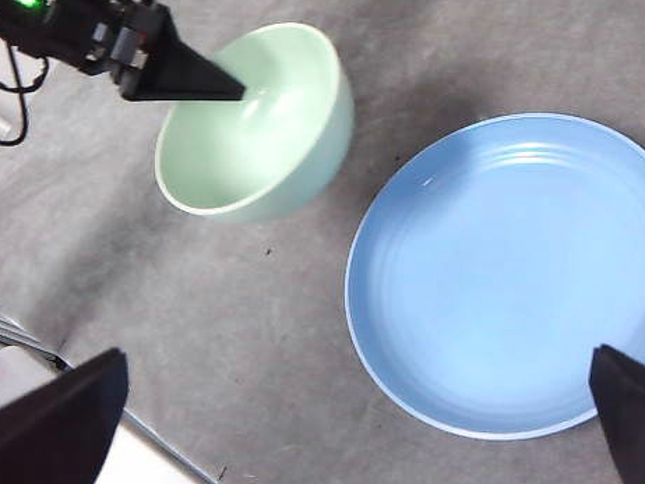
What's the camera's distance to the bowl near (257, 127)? 0.439 metres
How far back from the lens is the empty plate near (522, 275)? 0.364 metres
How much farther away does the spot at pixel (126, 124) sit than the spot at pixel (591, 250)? 0.316 metres
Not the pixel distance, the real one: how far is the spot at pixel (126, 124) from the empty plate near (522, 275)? 0.463 metres
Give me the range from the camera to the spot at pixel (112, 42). 0.370 metres
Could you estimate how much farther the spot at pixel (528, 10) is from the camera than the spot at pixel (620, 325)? 0.131 metres
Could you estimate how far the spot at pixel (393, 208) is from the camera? 0.415 metres
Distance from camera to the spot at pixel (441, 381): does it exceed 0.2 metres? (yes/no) yes
